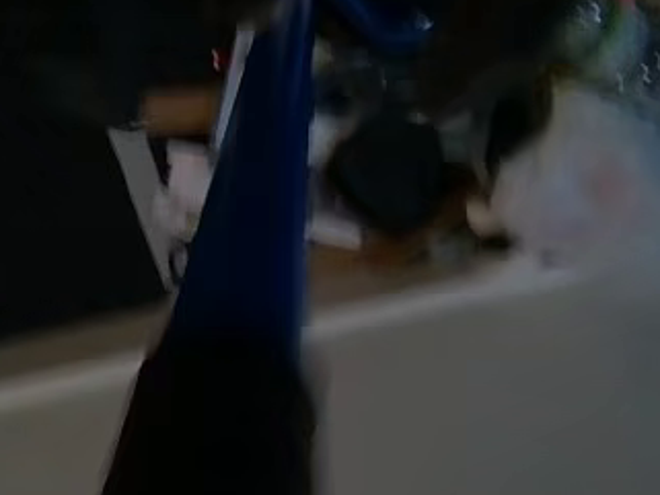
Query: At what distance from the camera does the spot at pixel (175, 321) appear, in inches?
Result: It's about 3.3 in away.
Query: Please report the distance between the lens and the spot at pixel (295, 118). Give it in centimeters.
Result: Looks like 11.0 cm.
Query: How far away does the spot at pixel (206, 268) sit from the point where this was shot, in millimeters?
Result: About 90 mm.
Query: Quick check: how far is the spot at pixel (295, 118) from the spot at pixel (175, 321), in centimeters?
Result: The distance is about 3.7 cm.
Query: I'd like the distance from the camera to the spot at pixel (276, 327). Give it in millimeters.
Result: Roughly 83 mm.
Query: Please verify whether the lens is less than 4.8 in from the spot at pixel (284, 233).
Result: Yes
